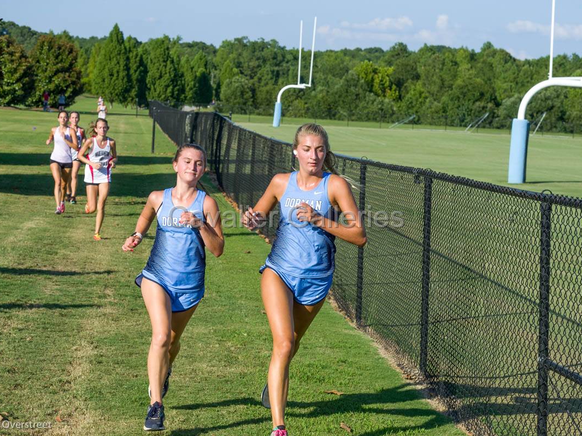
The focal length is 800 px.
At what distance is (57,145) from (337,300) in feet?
24.8

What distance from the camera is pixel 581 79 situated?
2646 cm

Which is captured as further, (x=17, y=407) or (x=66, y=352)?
(x=66, y=352)

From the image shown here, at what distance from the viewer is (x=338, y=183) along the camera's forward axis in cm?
519

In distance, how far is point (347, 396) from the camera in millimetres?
6327

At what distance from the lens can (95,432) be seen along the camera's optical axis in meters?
5.23

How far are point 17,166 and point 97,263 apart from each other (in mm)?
15449

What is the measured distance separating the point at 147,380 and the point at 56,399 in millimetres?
823

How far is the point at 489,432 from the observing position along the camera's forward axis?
547cm

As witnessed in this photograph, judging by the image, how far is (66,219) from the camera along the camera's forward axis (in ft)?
49.7

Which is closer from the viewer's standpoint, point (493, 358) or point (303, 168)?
point (303, 168)

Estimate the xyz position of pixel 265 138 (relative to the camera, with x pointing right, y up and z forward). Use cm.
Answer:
(-48, 152, 1530)

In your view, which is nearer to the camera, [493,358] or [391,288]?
[493,358]

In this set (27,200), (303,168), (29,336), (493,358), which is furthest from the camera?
(27,200)

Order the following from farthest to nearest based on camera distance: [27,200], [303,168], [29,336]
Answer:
[27,200]
[29,336]
[303,168]

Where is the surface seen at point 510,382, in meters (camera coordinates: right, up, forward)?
(1.76, -1.32, 6.43)

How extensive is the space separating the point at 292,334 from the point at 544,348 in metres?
1.51

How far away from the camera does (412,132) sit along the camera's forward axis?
6324 cm

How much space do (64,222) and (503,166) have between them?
926 inches

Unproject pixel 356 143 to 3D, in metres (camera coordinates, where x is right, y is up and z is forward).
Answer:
(3.73, 4.23, 45.52)

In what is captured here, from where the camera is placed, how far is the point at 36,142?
3712 cm

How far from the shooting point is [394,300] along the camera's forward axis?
8084mm

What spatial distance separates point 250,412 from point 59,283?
4.61 metres
